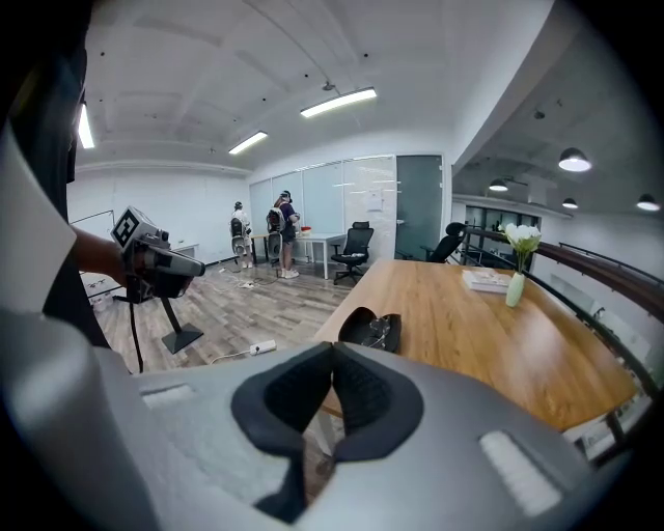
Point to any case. (372, 331)
